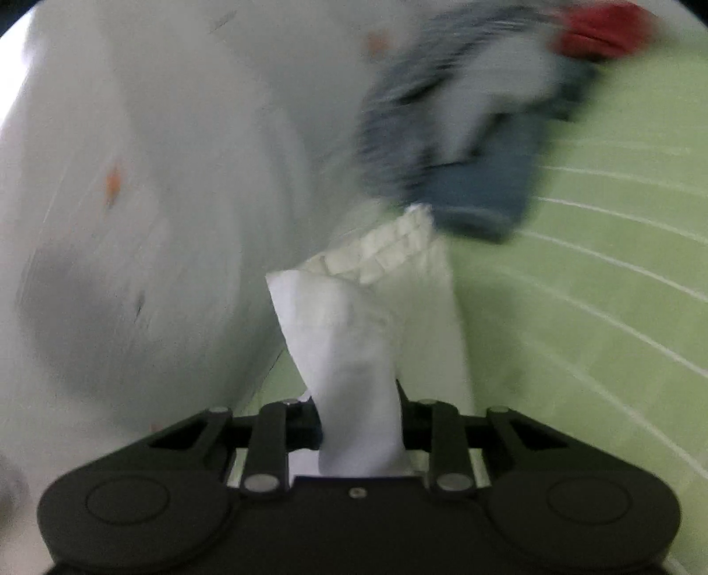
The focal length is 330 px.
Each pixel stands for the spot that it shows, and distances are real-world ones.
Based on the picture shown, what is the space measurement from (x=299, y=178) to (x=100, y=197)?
33.0 cm

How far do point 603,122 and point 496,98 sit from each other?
106 mm

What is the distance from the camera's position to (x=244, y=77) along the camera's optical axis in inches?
15.69

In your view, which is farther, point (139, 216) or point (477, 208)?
point (139, 216)

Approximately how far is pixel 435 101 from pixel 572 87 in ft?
0.465

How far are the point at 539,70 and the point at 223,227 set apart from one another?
45.7 cm

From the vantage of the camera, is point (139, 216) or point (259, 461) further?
point (139, 216)

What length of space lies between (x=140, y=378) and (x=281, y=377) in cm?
27.4

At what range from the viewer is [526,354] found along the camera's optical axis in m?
0.184

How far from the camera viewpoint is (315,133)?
1.521 feet

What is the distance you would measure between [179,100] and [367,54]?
313 millimetres

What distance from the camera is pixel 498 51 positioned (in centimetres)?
21.0

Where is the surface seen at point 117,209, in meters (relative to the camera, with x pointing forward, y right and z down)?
(0.390, -0.373, -0.149)

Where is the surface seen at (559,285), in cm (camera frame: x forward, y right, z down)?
(18.7, 13.0, -1.4)

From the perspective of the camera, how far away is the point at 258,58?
392 millimetres

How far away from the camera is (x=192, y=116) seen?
395 mm

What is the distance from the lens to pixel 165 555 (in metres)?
0.031

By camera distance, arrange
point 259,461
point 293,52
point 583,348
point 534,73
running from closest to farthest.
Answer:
point 259,461
point 583,348
point 534,73
point 293,52

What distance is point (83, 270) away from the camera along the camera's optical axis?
38.1 cm

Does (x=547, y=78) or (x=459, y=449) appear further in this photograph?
(x=547, y=78)

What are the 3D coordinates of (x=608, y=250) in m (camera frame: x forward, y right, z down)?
(0.164, 0.158, -0.036)

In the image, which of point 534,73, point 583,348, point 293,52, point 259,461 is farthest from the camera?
point 293,52

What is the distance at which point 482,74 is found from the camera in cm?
22.3
